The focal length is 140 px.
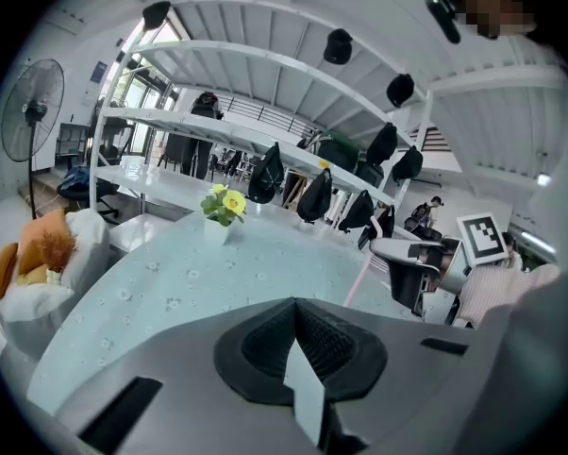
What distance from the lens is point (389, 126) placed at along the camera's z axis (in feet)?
1.792

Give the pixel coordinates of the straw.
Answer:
(359, 280)

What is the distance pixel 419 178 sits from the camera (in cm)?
309.4

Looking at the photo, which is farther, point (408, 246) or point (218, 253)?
point (218, 253)

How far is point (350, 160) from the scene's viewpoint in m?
0.780

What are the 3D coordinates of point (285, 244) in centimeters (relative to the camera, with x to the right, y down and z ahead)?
(0.5, 6.3, 53.9)

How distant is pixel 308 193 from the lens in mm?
638

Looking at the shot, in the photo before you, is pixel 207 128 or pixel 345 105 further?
pixel 345 105

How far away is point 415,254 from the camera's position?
0.492 feet

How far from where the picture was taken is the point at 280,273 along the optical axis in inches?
13.94

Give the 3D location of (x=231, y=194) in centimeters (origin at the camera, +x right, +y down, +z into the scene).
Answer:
(-12.7, -7.9, 33.3)

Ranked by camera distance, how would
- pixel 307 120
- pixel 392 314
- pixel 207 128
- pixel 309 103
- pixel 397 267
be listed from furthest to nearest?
pixel 307 120
pixel 309 103
pixel 207 128
pixel 392 314
pixel 397 267

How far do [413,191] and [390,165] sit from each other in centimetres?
380.1

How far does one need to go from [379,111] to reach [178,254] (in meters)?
1.057

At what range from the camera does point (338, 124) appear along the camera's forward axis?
3.007 ft

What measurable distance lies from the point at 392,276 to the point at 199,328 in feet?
0.845

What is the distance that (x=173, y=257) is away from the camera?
0.254m

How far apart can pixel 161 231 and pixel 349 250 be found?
897 mm
